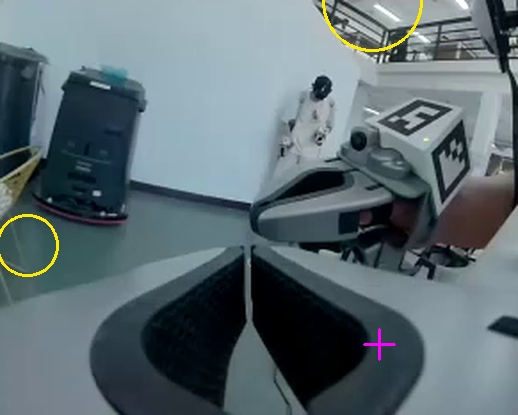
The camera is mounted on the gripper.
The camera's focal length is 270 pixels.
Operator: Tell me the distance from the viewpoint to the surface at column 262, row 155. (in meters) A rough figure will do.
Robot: About 3.0 m
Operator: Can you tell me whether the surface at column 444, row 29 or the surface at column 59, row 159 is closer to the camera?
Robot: The surface at column 59, row 159
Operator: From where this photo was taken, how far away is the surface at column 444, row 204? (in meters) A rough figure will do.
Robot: About 0.2 m
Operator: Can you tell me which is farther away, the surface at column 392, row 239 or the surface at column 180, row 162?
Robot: The surface at column 180, row 162
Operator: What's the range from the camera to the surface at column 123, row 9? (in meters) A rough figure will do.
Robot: About 1.8 m
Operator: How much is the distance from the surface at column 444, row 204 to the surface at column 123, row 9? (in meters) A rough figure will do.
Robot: About 2.7 m
